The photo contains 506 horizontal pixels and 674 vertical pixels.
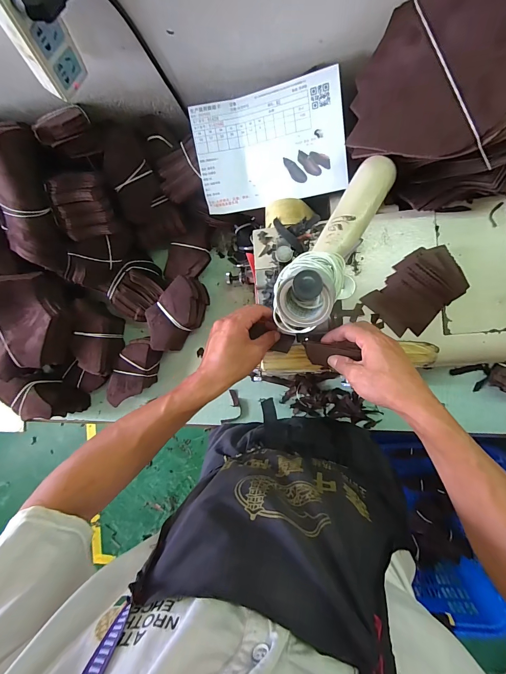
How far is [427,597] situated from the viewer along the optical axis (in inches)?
45.05

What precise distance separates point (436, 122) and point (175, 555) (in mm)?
487

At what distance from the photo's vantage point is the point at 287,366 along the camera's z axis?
1.556ft

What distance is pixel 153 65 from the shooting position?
1.365 feet

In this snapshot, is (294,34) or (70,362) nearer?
(294,34)

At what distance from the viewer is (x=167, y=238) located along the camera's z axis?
22.32 inches

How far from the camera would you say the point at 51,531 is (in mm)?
283

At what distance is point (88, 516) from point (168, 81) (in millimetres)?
575

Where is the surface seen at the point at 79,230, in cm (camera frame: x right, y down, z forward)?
(-27.4, -16.9, 49.5)

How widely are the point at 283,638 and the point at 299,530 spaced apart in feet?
0.298

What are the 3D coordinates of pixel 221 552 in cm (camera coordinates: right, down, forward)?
(-2.5, 16.7, 24.1)

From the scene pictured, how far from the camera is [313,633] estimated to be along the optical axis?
19.6 cm

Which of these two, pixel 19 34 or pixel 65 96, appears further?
pixel 65 96

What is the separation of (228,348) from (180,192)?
291 mm

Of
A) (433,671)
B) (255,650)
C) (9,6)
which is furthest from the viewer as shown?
(9,6)

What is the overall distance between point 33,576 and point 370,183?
18.49 inches

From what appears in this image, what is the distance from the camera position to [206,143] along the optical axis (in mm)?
454

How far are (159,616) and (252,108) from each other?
0.561 metres

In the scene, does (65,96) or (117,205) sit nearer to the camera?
(65,96)

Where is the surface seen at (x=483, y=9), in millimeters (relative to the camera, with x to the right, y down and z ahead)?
(217, -308, 293)

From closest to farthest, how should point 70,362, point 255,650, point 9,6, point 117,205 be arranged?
1. point 255,650
2. point 9,6
3. point 117,205
4. point 70,362

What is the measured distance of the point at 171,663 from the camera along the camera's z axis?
0.549 ft

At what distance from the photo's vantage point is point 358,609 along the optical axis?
209 mm
